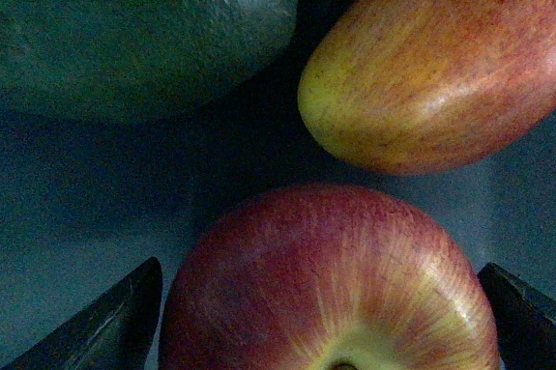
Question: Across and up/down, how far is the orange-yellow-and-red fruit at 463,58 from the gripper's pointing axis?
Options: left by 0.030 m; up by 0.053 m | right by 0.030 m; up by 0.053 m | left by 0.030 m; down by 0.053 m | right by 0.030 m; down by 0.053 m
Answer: right by 0.030 m; up by 0.053 m

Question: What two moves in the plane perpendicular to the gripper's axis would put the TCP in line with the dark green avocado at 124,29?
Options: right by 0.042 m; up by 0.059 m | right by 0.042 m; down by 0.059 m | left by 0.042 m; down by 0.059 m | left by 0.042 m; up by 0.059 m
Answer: left by 0.042 m; up by 0.059 m

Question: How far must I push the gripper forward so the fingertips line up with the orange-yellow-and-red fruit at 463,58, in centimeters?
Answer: 1.0 cm

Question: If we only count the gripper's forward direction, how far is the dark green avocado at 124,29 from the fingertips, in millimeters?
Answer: 9 mm

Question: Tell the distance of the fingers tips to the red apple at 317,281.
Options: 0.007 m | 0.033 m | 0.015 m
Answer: 0.033 m

